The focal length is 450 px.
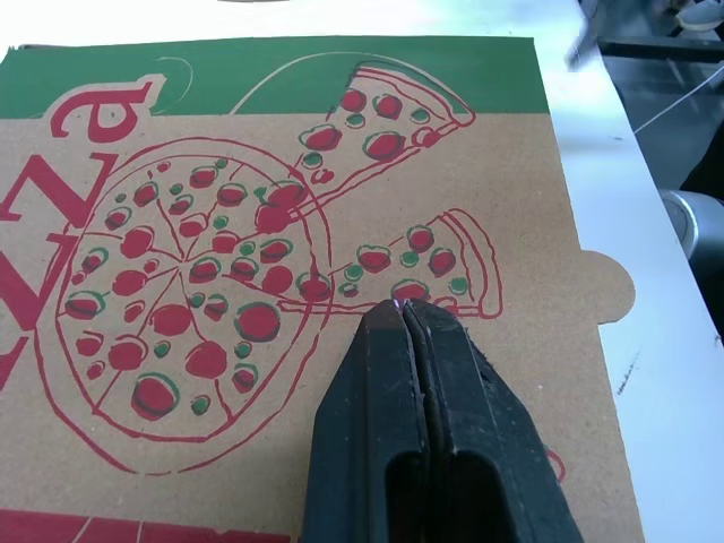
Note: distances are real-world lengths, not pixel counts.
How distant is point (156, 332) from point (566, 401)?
0.308ft

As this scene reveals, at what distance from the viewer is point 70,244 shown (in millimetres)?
125

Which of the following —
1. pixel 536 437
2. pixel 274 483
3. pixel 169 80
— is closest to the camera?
pixel 536 437

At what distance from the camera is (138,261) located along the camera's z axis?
0.395ft

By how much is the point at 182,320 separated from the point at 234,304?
13 mm

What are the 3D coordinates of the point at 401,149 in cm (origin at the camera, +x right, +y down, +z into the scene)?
(1.2, -3.8, 13.5)

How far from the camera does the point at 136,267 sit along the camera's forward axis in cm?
12.0

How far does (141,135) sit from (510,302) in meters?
0.132

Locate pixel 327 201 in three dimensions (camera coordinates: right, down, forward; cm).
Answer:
(-1.0, -2.0, 12.6)

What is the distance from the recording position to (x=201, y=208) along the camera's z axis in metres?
0.128

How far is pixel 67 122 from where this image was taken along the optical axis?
0.163 metres

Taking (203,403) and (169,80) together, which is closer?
(203,403)

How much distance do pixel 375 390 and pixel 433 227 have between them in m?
0.062

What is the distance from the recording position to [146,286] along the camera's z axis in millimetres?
115

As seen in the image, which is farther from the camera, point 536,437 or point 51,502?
point 51,502

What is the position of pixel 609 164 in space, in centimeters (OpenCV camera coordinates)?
(10.7, -4.8, 19.2)

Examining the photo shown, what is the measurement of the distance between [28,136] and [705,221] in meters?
0.347

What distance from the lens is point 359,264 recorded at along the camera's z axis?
112 mm

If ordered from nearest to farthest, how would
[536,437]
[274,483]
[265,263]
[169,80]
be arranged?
[536,437] < [274,483] < [265,263] < [169,80]

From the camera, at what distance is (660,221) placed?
0.593ft

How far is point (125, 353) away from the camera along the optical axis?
0.105 m

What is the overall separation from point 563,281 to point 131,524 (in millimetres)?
110
